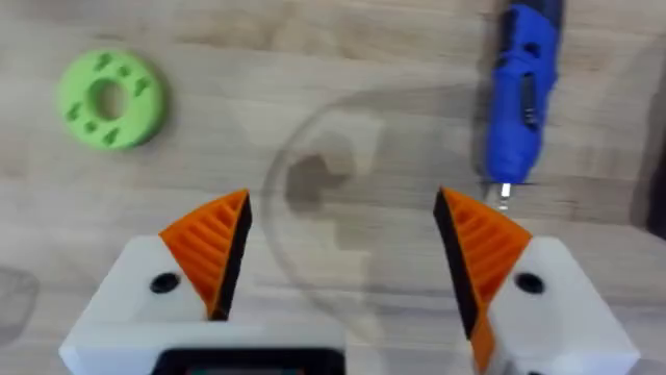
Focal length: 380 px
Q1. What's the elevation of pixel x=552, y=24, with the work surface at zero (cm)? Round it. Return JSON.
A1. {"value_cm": 4}

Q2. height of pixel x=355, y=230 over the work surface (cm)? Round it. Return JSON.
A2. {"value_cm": 0}

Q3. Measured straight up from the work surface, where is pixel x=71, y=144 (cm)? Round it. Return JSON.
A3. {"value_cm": 0}

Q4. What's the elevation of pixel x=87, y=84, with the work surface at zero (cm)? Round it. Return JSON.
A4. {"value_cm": 2}

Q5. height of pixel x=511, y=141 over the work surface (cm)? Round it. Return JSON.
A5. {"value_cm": 4}

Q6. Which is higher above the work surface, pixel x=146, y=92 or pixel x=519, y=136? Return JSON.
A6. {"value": "pixel x=519, y=136"}

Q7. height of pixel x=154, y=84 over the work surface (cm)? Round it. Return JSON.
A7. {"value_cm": 2}

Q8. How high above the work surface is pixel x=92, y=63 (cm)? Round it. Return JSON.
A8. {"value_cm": 2}

